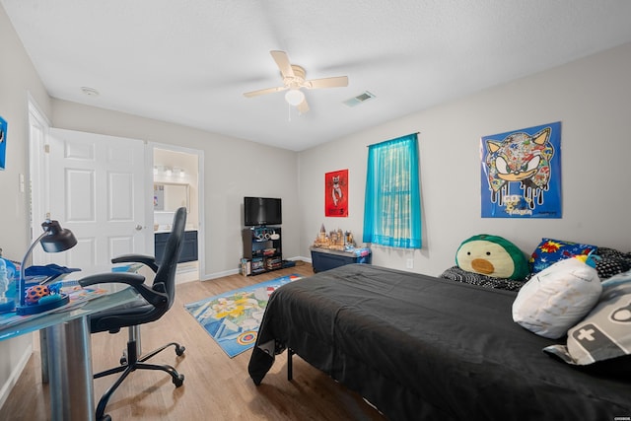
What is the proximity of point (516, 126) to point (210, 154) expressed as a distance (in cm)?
426

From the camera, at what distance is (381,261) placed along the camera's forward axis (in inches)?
150

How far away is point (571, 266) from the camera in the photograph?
0.97 meters

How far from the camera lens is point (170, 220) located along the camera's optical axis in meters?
4.93

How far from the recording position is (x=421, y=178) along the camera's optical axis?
3.29 metres

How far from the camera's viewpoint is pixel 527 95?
2.44 metres

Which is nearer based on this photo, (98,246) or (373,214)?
(98,246)

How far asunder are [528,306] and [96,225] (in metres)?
4.06

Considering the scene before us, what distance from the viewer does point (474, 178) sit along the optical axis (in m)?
2.81

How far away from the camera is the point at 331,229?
4.62 metres

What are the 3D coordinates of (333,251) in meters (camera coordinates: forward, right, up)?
(3.94, 0.31, -0.70)

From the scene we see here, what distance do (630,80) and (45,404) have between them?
493 cm

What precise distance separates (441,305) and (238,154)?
4051 millimetres

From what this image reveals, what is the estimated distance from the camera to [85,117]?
2.96 m

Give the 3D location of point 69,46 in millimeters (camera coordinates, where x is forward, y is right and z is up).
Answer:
(1956, -2075, 1381)

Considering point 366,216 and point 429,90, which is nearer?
point 429,90

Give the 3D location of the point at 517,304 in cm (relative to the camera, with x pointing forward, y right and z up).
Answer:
(111, 97, -45)

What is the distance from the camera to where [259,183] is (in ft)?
15.3

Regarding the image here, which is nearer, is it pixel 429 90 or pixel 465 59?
pixel 465 59

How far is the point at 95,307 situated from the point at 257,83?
236 cm

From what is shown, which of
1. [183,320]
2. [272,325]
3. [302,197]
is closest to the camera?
[272,325]

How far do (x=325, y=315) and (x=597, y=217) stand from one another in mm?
2676

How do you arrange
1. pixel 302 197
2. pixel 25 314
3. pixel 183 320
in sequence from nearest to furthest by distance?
pixel 25 314 → pixel 183 320 → pixel 302 197
